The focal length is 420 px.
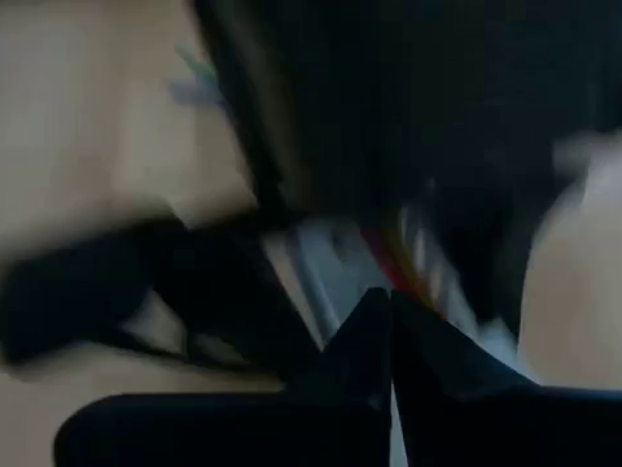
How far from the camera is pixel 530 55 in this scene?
0.06 m

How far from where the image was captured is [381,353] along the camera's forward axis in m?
0.07

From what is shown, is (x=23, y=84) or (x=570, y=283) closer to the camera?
(x=570, y=283)

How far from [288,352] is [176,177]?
153 mm

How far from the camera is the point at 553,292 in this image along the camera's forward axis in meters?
0.18

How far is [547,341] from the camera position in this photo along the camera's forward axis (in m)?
0.17

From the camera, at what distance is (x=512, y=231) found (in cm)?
11.8

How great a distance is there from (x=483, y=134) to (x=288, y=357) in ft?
0.28

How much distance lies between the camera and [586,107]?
0.06 m

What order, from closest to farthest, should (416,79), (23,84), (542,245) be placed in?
1. (416,79)
2. (542,245)
3. (23,84)

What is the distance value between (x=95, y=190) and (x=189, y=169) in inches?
2.06

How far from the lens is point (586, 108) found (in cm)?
6.4

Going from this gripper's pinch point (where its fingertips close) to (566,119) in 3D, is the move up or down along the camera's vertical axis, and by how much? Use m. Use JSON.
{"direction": "up", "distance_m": 0.037}

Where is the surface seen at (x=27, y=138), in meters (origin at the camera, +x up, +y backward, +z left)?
(0.058, -0.272, 0.173)

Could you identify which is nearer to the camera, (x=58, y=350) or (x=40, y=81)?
(x=58, y=350)

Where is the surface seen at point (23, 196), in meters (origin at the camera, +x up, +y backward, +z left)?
(0.020, -0.245, 0.158)

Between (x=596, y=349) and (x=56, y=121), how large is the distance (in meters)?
0.33

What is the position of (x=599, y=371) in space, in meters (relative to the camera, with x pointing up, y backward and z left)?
(-0.057, -0.163, -0.119)

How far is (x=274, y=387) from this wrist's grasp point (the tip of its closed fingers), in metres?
0.09

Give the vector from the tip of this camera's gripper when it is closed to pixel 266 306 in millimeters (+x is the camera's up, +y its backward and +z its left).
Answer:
(-1, -10, 32)

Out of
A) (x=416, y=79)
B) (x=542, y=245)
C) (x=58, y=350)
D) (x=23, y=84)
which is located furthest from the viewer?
(x=23, y=84)

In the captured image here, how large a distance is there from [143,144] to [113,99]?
0.172 ft

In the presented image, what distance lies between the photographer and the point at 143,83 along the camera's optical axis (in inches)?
11.57

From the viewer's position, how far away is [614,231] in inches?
7.76

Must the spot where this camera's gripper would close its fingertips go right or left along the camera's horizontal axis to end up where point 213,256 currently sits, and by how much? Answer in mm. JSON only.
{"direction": "left", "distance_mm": 46}
